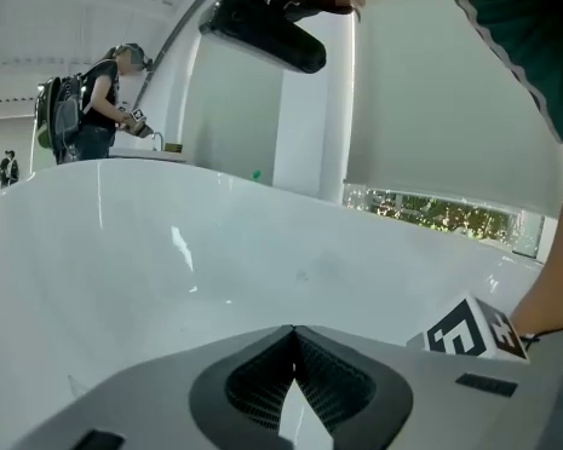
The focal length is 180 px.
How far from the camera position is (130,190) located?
0.581 meters

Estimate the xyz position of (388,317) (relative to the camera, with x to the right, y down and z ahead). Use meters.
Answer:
(0.220, 0.191, 0.318)

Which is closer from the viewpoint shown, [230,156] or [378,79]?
[378,79]

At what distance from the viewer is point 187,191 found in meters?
0.685

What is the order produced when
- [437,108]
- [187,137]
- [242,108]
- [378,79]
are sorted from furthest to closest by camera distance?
[187,137]
[242,108]
[378,79]
[437,108]

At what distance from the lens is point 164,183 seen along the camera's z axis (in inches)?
26.10

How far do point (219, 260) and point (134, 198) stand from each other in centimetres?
39.8

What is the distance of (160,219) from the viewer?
2.063 feet

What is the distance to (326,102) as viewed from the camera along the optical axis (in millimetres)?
506

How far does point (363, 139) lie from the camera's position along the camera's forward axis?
1.866 ft

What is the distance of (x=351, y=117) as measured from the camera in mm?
585

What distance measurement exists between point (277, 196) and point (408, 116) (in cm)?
48.9

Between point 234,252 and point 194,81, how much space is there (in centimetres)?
183.3

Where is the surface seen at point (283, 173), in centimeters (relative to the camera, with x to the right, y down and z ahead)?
(0.8, -17.9, 62.8)

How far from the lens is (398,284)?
309 millimetres

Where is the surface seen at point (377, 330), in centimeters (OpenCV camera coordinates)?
(20.5, 22.8, 32.8)

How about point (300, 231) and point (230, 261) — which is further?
point (230, 261)

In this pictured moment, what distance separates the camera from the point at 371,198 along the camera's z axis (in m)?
0.588

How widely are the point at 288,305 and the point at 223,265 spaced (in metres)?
0.280

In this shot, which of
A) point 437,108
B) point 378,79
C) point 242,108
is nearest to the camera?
point 437,108

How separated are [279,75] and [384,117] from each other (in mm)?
601

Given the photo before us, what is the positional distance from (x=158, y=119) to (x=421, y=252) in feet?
8.286

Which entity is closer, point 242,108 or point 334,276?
point 334,276
